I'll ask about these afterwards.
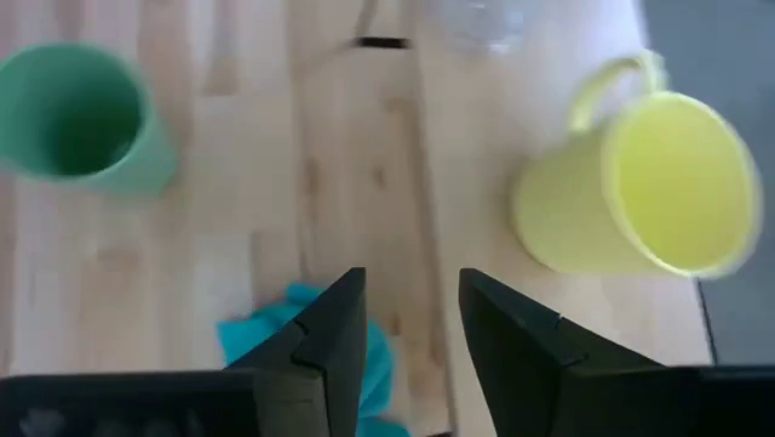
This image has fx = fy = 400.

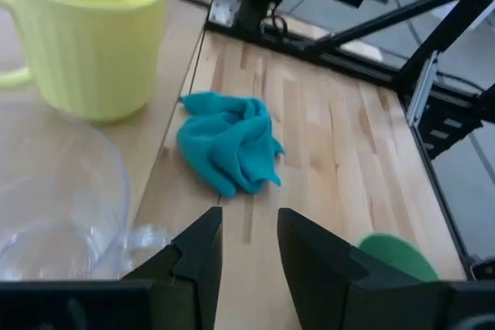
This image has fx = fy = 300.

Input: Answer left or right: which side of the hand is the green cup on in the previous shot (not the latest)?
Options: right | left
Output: left
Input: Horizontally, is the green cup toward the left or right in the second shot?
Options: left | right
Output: right
